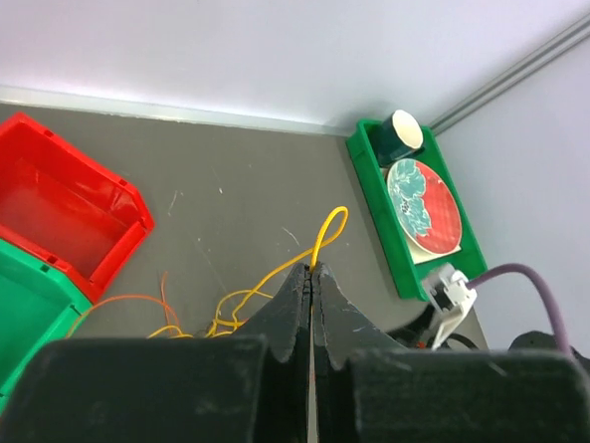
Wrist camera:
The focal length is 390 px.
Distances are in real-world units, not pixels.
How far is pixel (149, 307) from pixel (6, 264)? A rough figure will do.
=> roughly 16 cm
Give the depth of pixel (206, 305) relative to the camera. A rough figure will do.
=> roughly 53 cm
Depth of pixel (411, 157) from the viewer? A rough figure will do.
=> roughly 90 cm
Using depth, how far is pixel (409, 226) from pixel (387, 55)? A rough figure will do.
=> roughly 32 cm
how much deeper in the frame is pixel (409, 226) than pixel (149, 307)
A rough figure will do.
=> roughly 28 cm
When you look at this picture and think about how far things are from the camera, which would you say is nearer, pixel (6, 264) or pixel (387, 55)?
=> pixel (6, 264)
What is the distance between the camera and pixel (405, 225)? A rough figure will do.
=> roughly 77 cm
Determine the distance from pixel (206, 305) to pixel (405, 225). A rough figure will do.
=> roughly 43 cm
